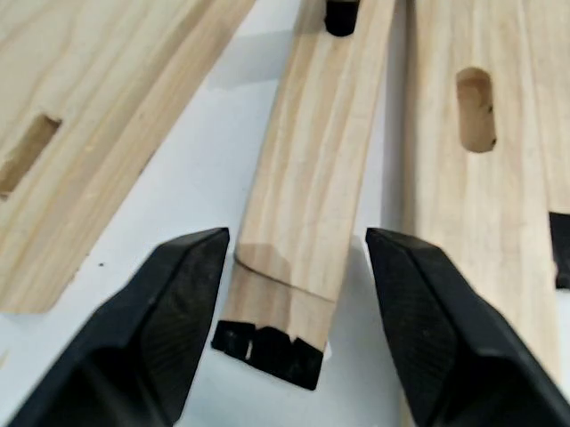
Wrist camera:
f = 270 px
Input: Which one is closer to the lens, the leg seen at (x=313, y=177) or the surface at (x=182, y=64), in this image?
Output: The leg seen at (x=313, y=177)
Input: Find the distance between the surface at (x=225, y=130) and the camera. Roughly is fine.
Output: 133 millimeters
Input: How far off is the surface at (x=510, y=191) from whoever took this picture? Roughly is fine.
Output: 93 millimeters
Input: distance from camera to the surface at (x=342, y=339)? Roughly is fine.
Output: 99 millimeters
